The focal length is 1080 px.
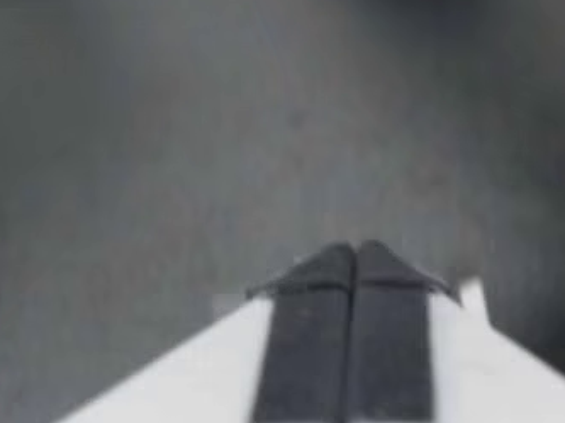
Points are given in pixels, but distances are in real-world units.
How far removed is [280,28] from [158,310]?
0.651ft

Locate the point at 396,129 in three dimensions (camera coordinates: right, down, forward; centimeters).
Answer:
(5.7, -4.1, 54.7)

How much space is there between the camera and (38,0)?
0.712 metres

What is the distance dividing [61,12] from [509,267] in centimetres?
35.9

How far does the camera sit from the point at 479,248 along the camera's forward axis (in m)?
0.482

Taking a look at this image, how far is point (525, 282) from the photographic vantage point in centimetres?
46.2

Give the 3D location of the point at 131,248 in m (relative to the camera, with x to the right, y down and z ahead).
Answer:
(-0.075, 0.019, 0.542)

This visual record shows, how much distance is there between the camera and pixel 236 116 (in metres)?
0.586

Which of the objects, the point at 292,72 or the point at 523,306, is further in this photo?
the point at 292,72

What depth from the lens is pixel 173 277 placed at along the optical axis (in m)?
0.521

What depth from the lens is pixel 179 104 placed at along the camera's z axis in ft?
1.986

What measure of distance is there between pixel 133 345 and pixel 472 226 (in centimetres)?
16.5

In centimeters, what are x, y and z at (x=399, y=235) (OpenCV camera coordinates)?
(5.4, 1.1, 50.1)

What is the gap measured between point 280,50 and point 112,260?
0.159 metres

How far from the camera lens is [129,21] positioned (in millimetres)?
669

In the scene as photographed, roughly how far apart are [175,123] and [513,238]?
0.207m

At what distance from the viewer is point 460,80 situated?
1.830ft

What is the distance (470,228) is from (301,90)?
14.1 cm

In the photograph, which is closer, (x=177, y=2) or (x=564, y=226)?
(x=564, y=226)

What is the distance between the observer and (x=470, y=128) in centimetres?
53.3
